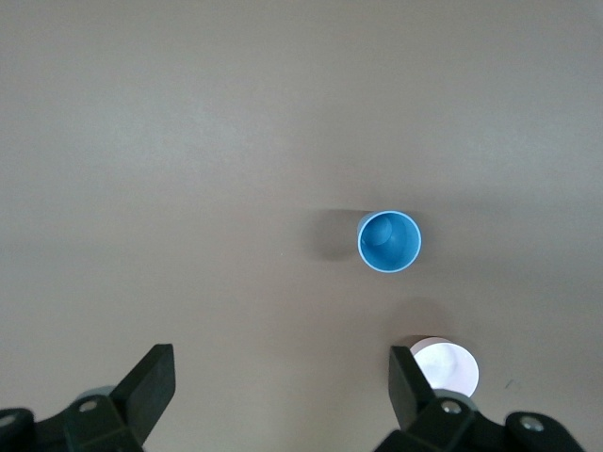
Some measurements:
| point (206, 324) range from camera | 61.4 cm |
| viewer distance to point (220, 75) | 55.1 cm |
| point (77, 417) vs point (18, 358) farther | point (18, 358) |
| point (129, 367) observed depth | 62.7 cm |
